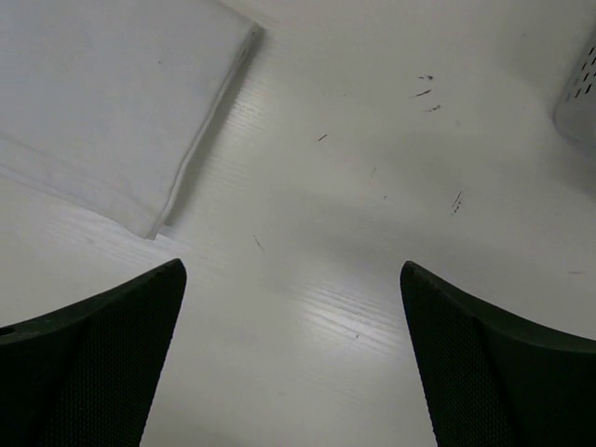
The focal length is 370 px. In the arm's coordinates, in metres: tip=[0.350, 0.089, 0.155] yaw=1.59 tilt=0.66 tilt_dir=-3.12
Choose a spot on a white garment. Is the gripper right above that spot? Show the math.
White garment: at (113, 84)
Spot straight below the gripper: (300, 207)
Offset right in the image ≈ -0.136 m
Offset up in the image ≈ 0.093 m
Image right, in the arm's axes = (cos(yaw), sin(yaw)) = (cos(1.59), sin(1.59)) = (-0.019, 1.000)
Image up, in the arm's axes = (-sin(yaw), cos(yaw)) = (-1.000, -0.019)
Move = offset right × image right + offset up × image up = -0.136 × (-0.019, 1.000) + 0.093 × (-1.000, -0.019) = (-0.090, -0.138) m
New position = tip + move = (0.350, 0.089) + (-0.090, -0.138) = (0.260, -0.049) m
Length of the move = √((-0.090)² + (-0.138)²) = 0.165 m
Lined up (within 0.02 m)? 0.165 ≥ 0.02, so no
